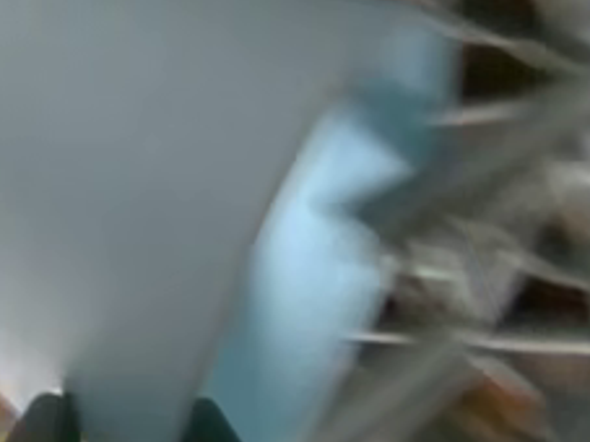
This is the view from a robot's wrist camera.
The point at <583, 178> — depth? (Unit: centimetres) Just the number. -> 18.2
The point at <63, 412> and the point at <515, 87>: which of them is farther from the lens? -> point at <515, 87>
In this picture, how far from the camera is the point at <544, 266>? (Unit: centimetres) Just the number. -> 19.4
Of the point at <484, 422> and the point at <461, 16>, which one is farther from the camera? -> point at <484, 422>
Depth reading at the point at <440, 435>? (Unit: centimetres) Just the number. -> 24.2
